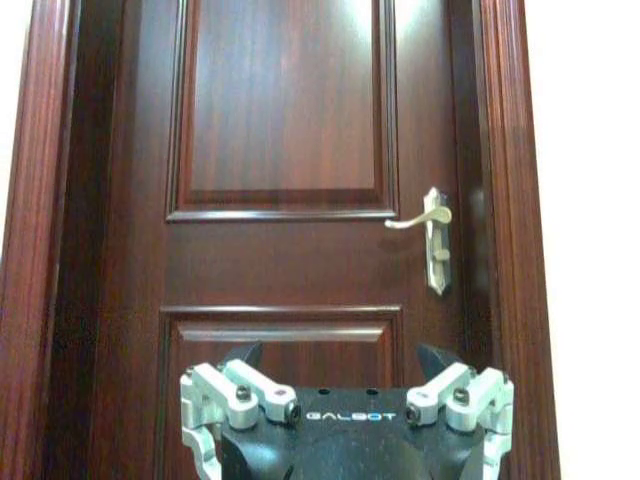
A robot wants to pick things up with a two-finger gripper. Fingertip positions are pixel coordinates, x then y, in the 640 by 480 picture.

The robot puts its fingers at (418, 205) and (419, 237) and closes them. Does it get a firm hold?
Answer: Yes

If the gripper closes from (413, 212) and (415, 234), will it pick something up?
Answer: Yes

